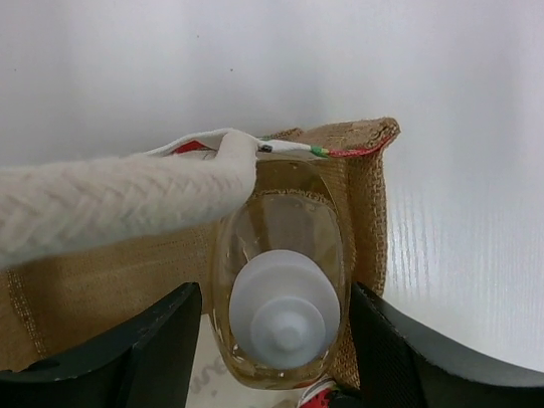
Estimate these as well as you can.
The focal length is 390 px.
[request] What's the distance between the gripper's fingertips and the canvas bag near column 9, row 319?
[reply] 160 millimeters
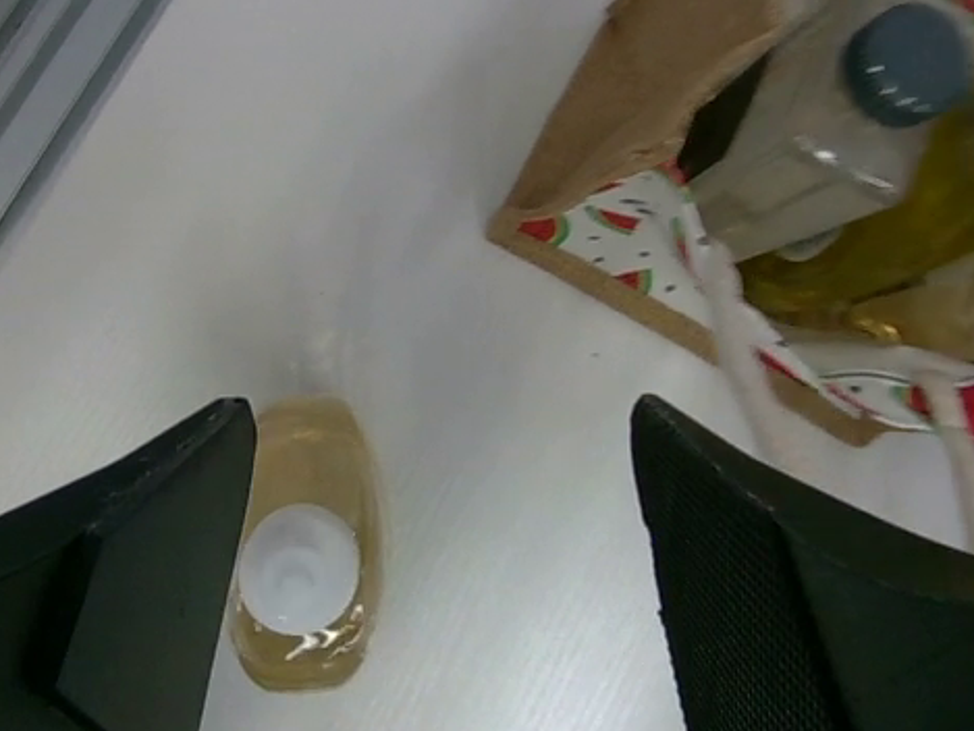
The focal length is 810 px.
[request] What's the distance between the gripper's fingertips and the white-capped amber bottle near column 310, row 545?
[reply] 76 millimeters
